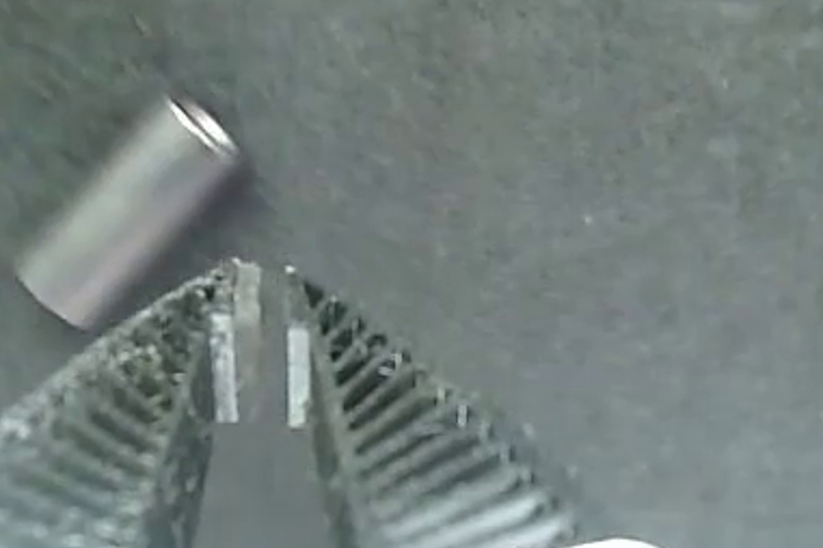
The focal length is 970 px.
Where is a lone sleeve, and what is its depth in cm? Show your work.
Location: (130, 212)
Edge pixels: (47, 306), (216, 116)
Size in pixels = √((216 - 47)² + (306 - 116)²) = 254 px
Physical size ≈ 4.0 cm
Depth = focal length · physical size / size in pixels = 970 · 4.0 / 254 = 15.3 cm
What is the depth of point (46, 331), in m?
0.160
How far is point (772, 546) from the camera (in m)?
0.158
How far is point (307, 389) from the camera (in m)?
0.112
